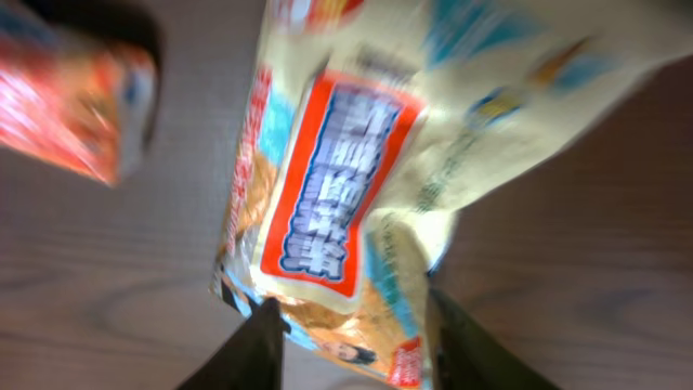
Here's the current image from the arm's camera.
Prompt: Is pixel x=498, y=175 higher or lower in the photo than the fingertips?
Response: Higher.

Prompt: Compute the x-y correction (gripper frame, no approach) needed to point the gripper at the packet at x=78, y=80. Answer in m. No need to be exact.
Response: 0.09 m to the left / 0.06 m up.

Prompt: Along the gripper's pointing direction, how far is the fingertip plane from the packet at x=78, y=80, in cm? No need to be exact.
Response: Approx. 6 cm.

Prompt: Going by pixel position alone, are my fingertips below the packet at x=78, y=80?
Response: Yes.

